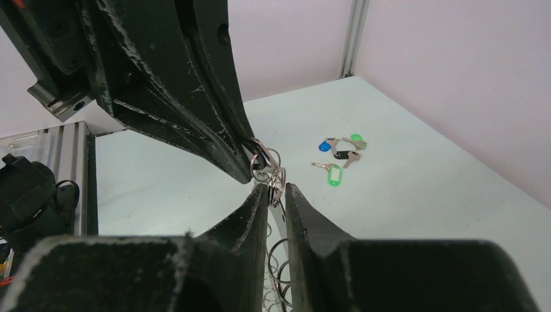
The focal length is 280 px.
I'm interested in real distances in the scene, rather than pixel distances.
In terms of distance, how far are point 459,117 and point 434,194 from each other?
7.99 inches

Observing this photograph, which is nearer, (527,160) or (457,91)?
(527,160)

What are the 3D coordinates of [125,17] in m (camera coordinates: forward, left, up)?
(0.074, 0.041, 0.037)

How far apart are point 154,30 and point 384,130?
0.620 metres

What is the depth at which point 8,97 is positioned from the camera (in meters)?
0.546

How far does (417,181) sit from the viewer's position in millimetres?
526

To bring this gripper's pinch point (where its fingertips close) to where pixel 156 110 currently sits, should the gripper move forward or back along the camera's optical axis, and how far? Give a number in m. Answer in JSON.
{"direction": "back", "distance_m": 0.019}

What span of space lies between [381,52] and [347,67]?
137mm

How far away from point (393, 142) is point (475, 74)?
19.7 cm

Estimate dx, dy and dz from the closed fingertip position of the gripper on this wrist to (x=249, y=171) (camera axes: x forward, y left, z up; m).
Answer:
(0.001, 0.014, 0.010)

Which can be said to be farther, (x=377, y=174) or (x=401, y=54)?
(x=401, y=54)

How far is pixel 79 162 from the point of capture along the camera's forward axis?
1.762 ft

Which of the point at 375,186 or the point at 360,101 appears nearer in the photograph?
the point at 375,186

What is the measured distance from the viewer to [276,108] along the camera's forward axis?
0.691 metres

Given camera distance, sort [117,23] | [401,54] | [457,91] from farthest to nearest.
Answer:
[401,54] → [457,91] → [117,23]

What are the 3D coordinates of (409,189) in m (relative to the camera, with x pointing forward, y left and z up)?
(0.509, -0.240, -0.059)

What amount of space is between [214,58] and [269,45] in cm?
65.4

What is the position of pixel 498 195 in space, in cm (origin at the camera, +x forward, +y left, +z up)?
(50.1, -39.9, -7.0)

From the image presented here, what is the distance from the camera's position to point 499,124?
20.54 inches

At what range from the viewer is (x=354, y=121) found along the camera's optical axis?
658mm

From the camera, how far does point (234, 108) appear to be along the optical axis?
0.421 feet

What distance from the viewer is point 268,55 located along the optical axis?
28.86 inches

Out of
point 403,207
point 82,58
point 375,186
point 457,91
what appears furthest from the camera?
point 457,91

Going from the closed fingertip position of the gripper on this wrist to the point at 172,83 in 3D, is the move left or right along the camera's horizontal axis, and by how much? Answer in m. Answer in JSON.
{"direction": "left", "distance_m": 0.037}

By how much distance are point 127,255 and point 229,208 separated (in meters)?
0.448

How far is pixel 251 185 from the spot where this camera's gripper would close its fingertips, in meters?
0.363

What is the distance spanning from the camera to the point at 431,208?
47.9cm
